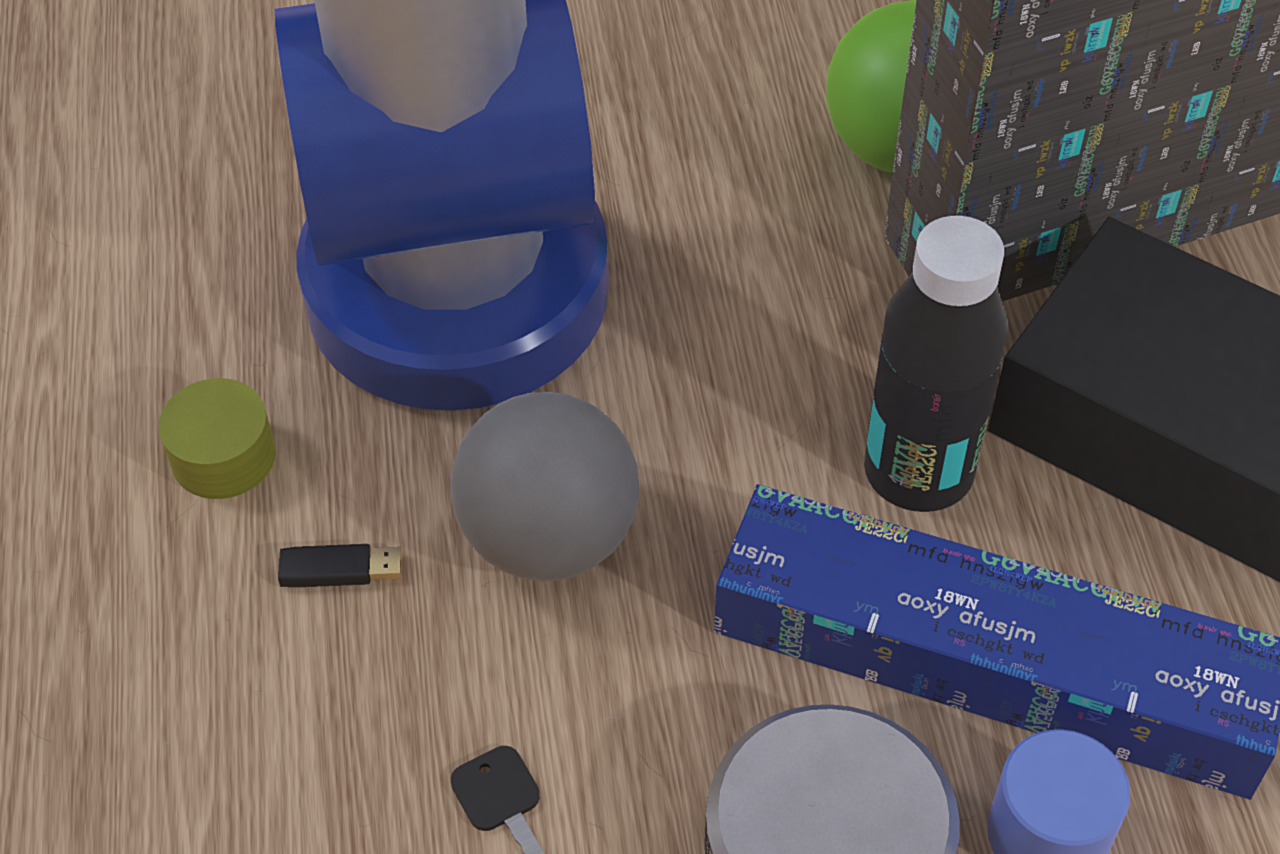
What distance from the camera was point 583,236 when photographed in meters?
0.806

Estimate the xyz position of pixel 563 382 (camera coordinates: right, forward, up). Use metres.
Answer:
(-0.032, 0.806, 0.018)

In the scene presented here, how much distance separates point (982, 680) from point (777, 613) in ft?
0.250

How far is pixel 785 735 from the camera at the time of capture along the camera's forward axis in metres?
0.671

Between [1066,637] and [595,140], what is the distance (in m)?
0.330

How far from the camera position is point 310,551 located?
29.48 inches

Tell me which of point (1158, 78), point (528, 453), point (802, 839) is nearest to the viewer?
point (802, 839)

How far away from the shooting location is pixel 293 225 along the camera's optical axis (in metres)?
0.858

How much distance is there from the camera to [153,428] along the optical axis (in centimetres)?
79.3

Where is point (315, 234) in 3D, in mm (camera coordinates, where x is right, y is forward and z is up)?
(-119, 716, 70)

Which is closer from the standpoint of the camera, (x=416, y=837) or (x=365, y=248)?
(x=416, y=837)

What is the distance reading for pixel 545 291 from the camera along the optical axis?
78.9cm

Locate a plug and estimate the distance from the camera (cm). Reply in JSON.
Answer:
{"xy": [337, 565], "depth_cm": 74.5}

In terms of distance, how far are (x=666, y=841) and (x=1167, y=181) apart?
0.343m

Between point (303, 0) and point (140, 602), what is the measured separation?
339 mm

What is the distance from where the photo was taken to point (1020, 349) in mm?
750

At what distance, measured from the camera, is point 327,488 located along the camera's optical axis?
77.5 centimetres

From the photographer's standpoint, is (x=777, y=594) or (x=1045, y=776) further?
(x=777, y=594)
